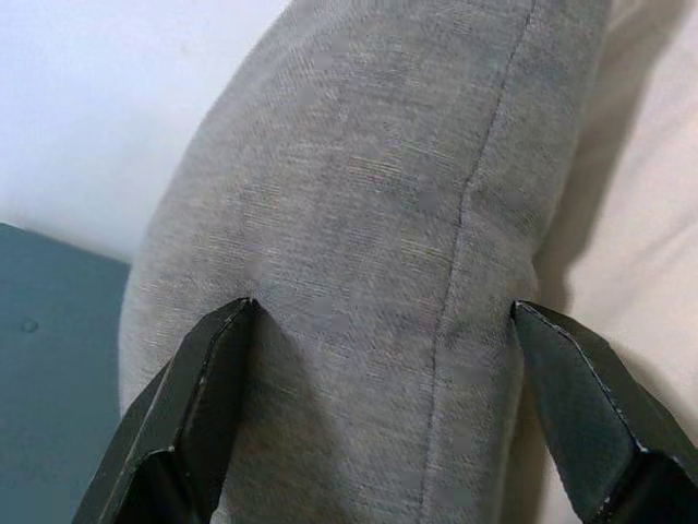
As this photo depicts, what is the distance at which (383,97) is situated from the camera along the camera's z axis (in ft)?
0.38

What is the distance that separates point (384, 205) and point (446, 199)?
0.01m

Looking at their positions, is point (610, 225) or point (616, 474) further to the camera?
point (610, 225)

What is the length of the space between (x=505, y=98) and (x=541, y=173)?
0.073 feet

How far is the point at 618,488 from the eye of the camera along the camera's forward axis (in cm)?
7.1

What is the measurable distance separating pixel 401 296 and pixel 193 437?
0.05 metres

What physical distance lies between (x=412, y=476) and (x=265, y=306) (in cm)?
4.9

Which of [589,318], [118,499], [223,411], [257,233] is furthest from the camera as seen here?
[589,318]

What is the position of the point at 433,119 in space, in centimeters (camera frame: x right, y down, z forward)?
(2.1, -3.5, 11.1)

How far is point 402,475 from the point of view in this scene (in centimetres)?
9.4

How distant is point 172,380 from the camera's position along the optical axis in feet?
0.27

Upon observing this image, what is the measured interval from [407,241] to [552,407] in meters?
0.05

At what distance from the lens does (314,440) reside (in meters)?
0.09

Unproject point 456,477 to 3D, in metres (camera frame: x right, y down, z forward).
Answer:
(0.023, 0.047, 0.094)

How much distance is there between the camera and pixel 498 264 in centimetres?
10.4

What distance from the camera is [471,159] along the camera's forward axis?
0.358 ft

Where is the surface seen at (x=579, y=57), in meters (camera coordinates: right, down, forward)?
(0.068, -0.059, 0.131)

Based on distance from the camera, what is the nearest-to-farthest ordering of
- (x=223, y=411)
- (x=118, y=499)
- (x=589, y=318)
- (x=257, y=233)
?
(x=118, y=499) < (x=223, y=411) < (x=257, y=233) < (x=589, y=318)

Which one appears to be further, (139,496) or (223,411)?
(223,411)

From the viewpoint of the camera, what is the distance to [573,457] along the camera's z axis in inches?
3.27

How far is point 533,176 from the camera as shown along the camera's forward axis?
0.394ft

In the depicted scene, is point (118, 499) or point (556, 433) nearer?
point (118, 499)

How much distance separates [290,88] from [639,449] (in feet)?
0.38
